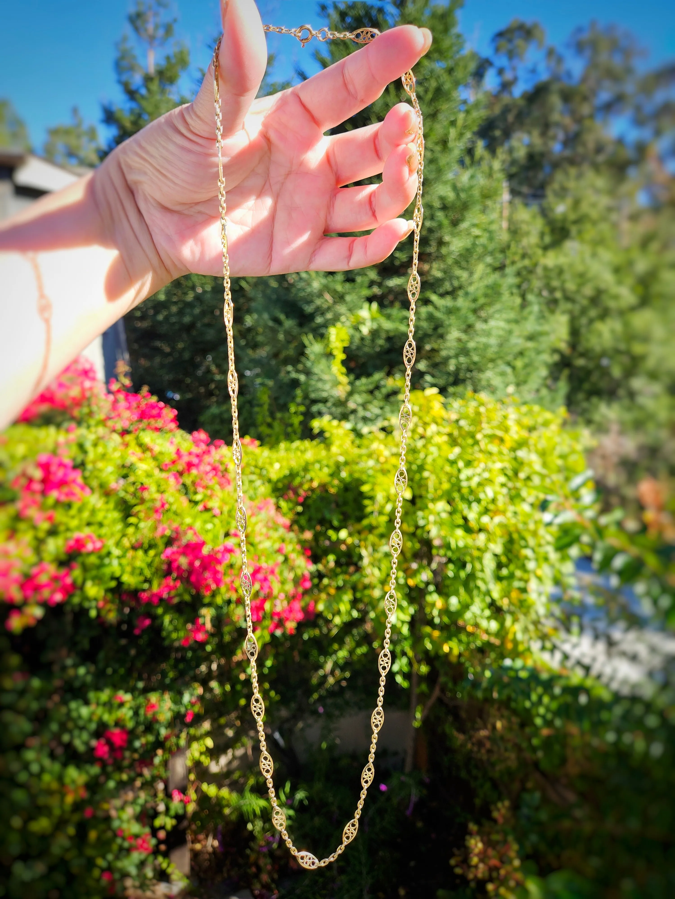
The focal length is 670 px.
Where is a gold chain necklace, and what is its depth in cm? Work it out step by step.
Location: (402, 459)
Opposite edges: (314, 868), (327, 32)
Span in pixels = √((327 - 314)² + (868 - 32)²) = 836 px
True span ≈ 39.0 cm
Depth = focal length × true span / span in pixels = 670 × 39.0 / 836 = 31.3 cm
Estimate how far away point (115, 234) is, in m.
0.299
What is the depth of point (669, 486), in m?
0.202
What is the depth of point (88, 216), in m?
0.291
